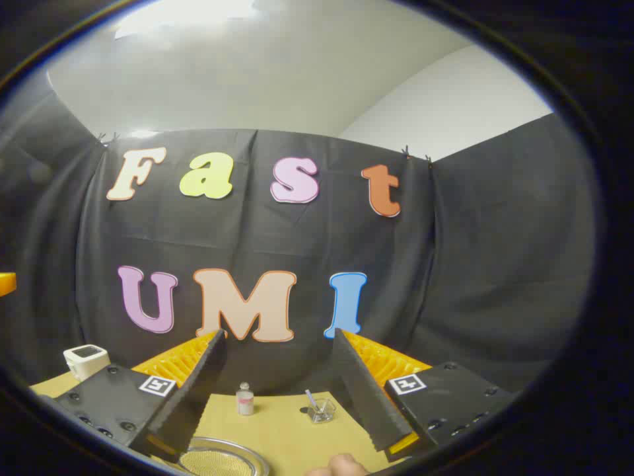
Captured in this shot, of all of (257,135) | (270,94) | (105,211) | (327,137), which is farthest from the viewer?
(270,94)

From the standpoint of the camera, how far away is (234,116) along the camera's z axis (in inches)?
83.64

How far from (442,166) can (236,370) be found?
60.16 inches

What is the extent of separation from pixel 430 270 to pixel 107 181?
61.12 inches

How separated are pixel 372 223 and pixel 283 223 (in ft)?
1.235

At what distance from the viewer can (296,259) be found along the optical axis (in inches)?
30.02

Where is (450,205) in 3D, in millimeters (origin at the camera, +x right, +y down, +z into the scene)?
(686, -188, 920)

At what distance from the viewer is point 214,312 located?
2.116 ft

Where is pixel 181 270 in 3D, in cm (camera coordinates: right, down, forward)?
(-47.6, 13.3, 63.6)

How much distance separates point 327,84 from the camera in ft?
5.890

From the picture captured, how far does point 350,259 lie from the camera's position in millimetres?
818

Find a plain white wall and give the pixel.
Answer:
[452,99]

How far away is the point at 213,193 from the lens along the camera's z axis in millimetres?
725

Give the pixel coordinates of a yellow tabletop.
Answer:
[286,430]

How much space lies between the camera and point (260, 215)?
0.764 m

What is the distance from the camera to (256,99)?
1895mm

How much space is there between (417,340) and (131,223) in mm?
1341

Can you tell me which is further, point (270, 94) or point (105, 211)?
point (270, 94)

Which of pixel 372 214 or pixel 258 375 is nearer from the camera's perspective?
pixel 258 375
